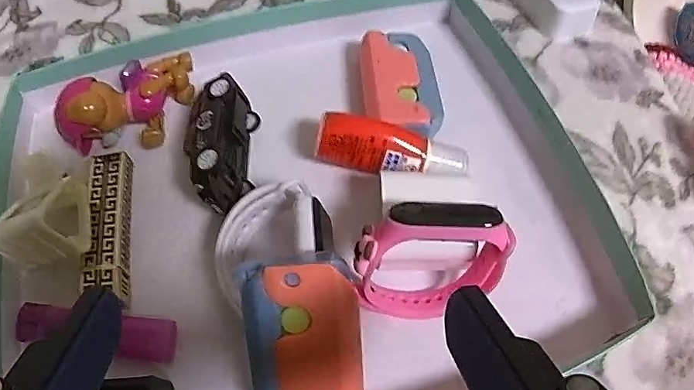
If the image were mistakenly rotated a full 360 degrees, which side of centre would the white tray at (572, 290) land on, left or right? right
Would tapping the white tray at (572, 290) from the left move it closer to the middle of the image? no
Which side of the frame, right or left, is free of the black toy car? right
